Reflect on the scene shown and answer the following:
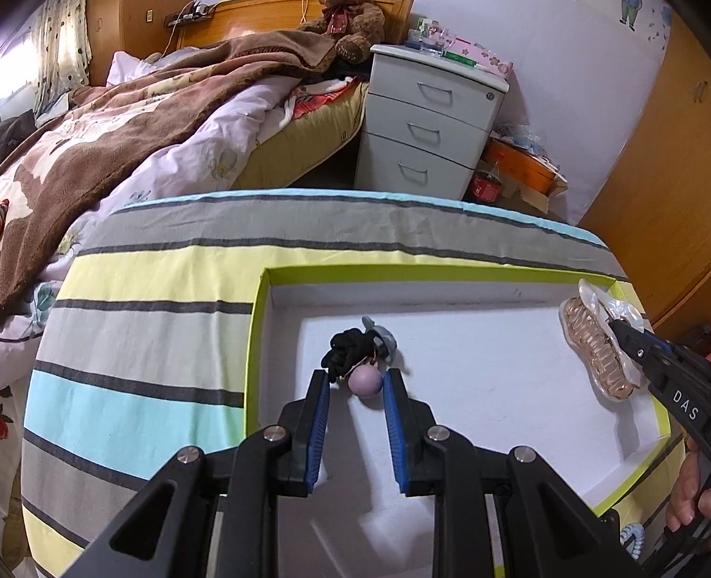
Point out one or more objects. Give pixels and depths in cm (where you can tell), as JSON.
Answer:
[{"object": "black band", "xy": [348, 352]}, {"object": "striped cloth", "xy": [148, 310], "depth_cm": 14.3}, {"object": "white tray", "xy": [500, 445]}, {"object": "coiled blue hair tie", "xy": [633, 544]}, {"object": "small grey charm", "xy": [383, 340], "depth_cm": 13.2}]

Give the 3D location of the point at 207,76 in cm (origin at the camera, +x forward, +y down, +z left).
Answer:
(60.2, -64.2, 43.8)

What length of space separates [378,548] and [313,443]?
74 millimetres

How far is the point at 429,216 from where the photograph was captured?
224 mm

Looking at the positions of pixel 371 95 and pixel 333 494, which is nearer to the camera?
pixel 333 494

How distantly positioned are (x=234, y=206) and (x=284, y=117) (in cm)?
52.2

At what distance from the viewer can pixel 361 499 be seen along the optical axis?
0.102 metres

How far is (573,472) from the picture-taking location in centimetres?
11.1

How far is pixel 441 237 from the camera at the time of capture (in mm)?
212

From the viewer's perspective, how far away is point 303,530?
0.090 meters

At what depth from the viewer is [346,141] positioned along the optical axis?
0.814 meters

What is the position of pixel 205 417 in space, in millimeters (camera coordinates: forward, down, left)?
(115, 61, 72)

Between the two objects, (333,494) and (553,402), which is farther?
(553,402)

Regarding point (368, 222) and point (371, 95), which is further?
point (371, 95)

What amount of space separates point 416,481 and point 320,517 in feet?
0.223

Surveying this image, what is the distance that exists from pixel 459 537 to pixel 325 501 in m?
0.083

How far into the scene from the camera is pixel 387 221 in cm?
21.3

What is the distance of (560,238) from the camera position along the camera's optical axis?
250mm
